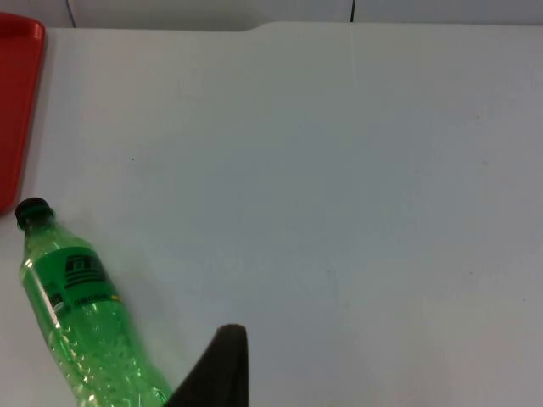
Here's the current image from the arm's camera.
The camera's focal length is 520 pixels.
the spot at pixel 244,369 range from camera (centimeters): 9.8
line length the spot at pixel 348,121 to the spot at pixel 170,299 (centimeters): 29.5
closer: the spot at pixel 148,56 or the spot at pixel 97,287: spot at pixel 97,287
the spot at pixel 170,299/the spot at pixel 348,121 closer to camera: spot at pixel 170,299
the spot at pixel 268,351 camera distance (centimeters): 41.4
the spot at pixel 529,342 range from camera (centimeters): 41.9
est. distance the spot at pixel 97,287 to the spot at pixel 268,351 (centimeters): 14.1
